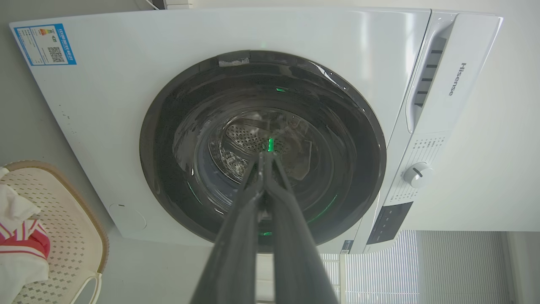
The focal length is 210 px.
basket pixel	(71, 237)
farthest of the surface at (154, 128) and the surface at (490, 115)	surface at (490, 115)
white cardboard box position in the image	Not visible
